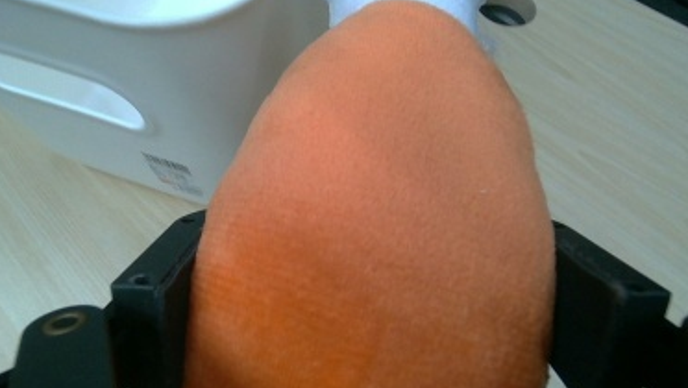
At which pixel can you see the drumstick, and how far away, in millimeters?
[378,231], 60 millimeters

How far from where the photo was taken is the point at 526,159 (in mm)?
73

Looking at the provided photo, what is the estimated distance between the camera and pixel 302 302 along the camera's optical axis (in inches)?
2.31

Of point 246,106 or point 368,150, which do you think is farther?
point 246,106

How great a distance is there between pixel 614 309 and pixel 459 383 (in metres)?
0.027

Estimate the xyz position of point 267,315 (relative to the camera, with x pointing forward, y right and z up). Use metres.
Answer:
(0.059, -0.012, -0.018)

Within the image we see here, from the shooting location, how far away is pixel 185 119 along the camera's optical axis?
15.1 centimetres

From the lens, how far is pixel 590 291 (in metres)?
0.068

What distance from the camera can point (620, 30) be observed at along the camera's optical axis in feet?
1.094

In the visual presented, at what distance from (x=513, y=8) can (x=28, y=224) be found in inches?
15.89

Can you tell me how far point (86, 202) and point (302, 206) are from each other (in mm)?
240

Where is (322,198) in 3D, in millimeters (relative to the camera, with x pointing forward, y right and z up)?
(60, -3, -1)

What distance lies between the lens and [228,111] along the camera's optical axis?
152mm

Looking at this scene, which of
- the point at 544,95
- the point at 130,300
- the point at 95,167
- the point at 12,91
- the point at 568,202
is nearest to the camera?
the point at 130,300

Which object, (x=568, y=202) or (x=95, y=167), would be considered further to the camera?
(x=568, y=202)

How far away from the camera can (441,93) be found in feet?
0.224

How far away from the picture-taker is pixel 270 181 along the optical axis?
6.2 centimetres

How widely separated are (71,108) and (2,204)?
127 millimetres
